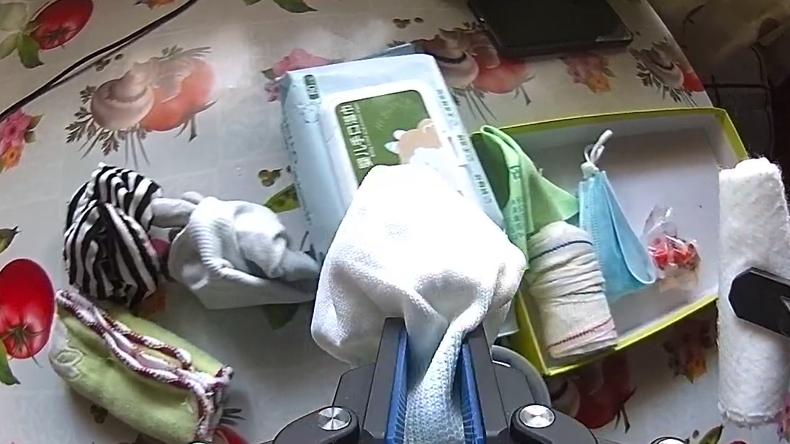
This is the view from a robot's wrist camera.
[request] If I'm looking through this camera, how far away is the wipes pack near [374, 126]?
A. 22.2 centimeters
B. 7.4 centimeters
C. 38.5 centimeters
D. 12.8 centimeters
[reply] A
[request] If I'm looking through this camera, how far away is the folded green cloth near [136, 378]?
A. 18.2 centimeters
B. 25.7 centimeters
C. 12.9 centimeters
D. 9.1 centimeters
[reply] A
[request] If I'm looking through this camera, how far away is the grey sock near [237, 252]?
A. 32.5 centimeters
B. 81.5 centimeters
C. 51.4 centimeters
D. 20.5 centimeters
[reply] D
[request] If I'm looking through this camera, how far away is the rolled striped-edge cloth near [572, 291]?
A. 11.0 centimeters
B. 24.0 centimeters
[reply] B
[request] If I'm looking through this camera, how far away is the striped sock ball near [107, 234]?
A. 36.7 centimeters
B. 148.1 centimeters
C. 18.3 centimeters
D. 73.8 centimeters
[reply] C
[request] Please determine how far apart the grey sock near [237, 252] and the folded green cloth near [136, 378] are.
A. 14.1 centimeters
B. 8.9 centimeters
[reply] B
